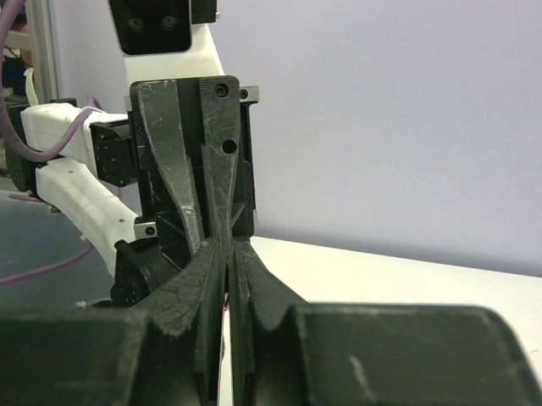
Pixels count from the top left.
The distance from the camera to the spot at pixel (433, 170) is 66.9 centimetres.
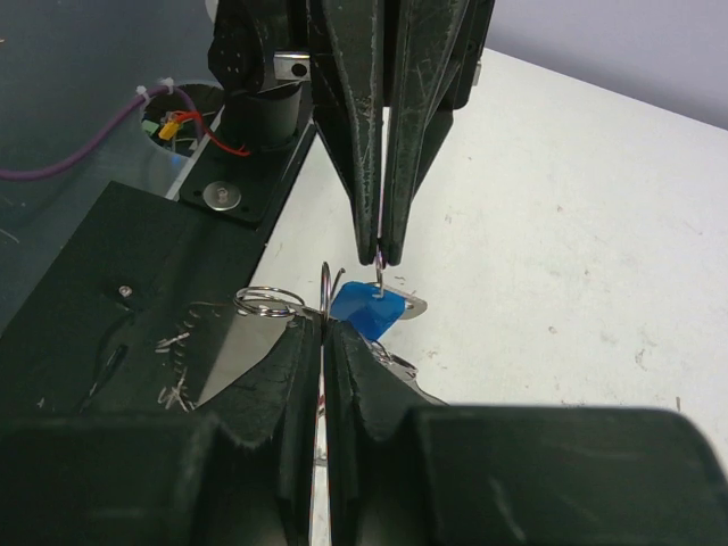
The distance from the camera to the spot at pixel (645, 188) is 53.0 centimetres.
